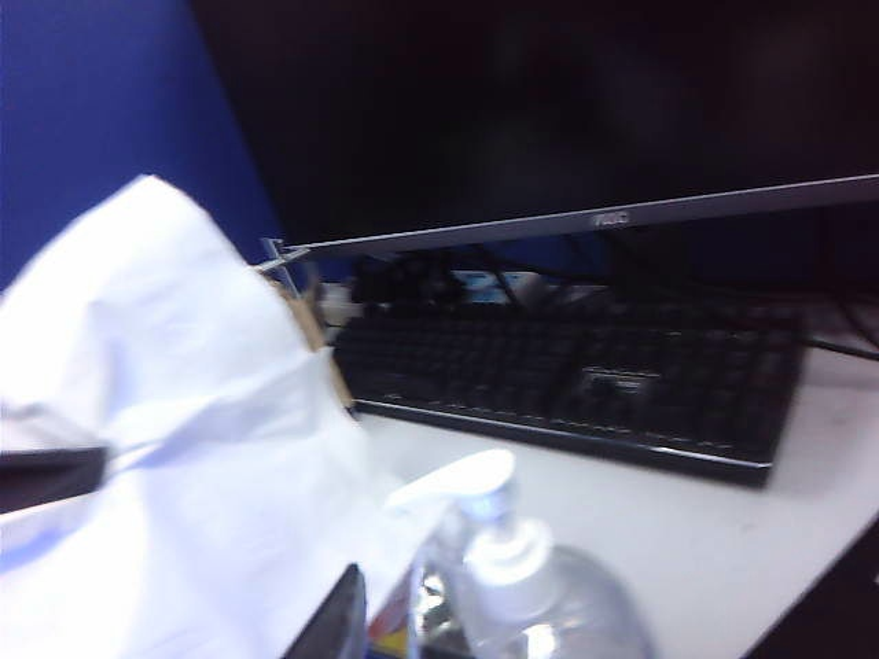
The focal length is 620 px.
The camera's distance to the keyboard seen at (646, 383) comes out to 425 mm.
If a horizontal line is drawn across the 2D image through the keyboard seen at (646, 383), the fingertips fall below it.
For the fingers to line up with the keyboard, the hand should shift 138 mm to the right.
